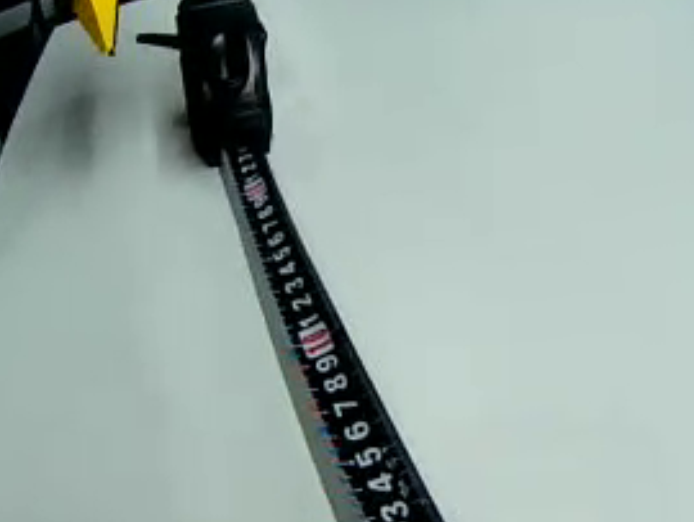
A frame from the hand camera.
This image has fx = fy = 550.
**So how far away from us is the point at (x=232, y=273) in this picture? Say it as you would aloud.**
Twenty-four centimetres.

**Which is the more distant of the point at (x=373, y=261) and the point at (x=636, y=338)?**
The point at (x=373, y=261).

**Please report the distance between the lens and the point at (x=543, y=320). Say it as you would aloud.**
Twenty-one centimetres.

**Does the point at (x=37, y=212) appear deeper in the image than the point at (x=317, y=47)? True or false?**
False.

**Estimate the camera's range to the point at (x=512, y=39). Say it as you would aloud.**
Forty-two centimetres.

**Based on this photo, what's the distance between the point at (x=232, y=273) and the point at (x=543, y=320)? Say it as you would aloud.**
Thirteen centimetres.

